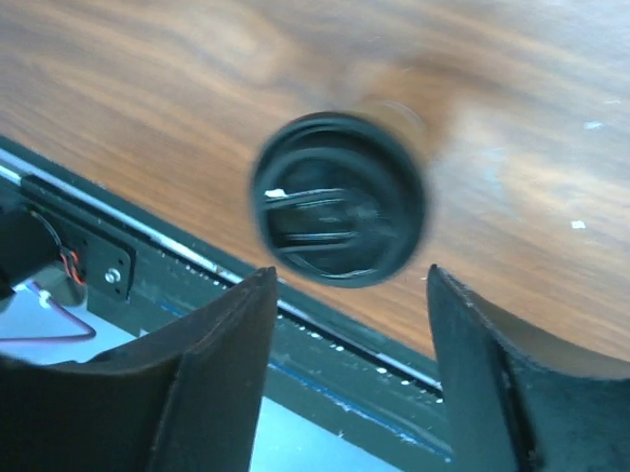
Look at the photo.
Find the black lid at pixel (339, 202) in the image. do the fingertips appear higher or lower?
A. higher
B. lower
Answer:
B. lower
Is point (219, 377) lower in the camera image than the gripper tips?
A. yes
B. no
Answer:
A. yes
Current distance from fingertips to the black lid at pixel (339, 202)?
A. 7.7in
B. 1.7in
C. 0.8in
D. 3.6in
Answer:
B. 1.7in
